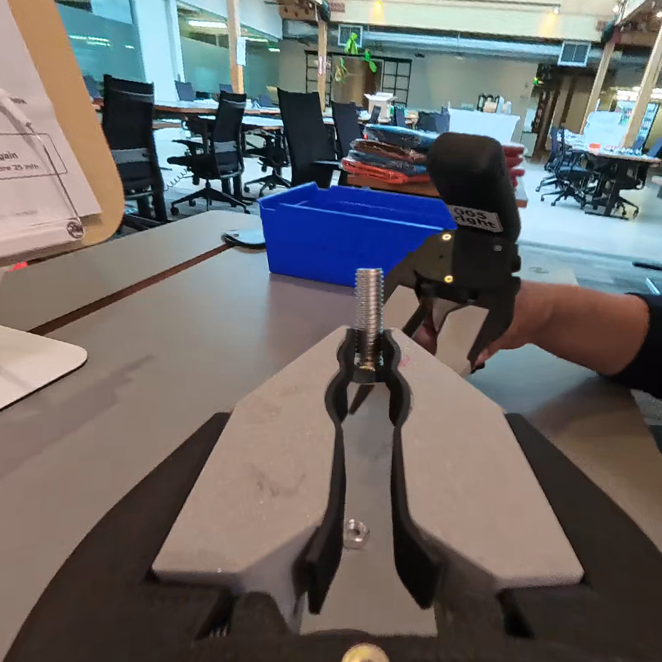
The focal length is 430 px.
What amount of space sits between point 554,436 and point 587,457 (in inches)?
1.22

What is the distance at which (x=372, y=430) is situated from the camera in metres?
0.344

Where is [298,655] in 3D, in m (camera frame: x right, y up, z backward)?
(-0.004, -0.039, -0.048)

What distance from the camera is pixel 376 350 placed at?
13.7 cm

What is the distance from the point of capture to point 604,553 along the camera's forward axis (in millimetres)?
60

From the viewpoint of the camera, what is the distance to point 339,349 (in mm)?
120

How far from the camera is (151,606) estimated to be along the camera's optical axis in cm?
5.9

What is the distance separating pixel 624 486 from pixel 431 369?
0.286 meters

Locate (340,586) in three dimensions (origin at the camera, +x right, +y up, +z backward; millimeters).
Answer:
(6, -139, -222)

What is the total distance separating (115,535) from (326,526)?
0.111 ft

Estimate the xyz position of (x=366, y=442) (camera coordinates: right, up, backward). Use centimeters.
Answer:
(2.9, -8.9, -32.9)

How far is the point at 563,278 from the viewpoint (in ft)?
2.430

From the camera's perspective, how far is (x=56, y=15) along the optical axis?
0.372 metres

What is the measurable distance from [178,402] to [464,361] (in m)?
0.237

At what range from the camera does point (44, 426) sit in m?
0.337

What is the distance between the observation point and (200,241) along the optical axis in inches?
31.11

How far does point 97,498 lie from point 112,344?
0.695 feet
